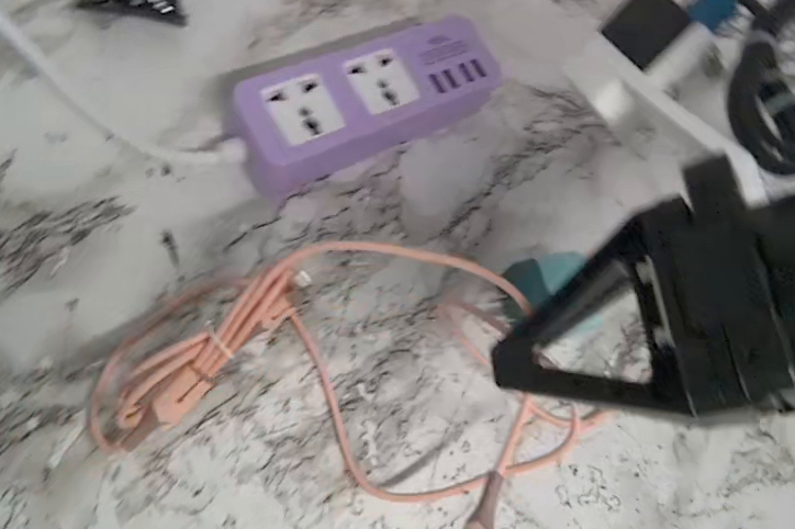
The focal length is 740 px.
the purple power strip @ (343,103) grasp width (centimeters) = 5.6
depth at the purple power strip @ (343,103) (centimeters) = 37.9
